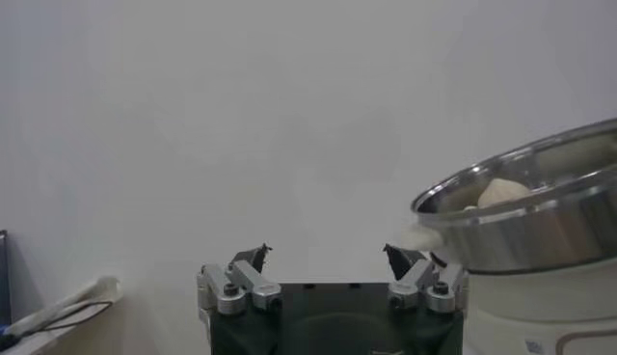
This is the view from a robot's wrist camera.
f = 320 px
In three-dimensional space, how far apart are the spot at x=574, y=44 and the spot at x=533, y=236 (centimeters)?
69.1 cm
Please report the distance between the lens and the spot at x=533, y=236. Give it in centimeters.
29.7 cm
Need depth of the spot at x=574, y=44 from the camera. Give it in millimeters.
727 mm
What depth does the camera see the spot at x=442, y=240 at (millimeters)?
377 mm
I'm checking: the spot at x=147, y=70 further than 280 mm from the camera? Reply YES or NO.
YES
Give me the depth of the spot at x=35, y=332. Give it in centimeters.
57.7 cm
